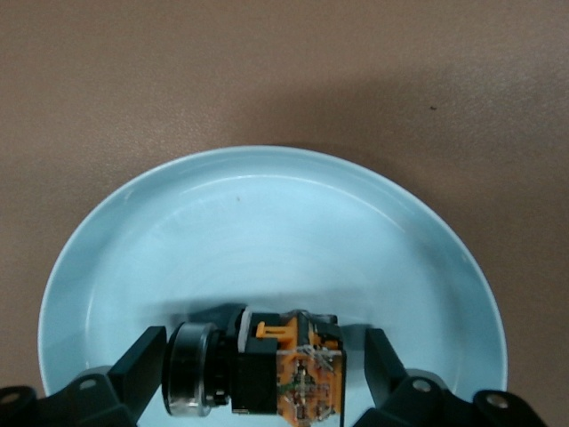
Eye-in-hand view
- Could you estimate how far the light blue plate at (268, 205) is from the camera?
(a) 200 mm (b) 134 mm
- (b)
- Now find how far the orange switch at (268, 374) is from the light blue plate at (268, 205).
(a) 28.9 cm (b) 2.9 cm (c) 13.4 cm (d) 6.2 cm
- (d)
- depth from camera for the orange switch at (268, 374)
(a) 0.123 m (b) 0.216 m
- (a)
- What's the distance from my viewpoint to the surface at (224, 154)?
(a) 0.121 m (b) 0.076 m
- (a)
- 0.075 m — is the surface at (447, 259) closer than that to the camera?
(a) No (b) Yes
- (a)
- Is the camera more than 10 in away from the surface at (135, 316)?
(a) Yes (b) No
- (b)
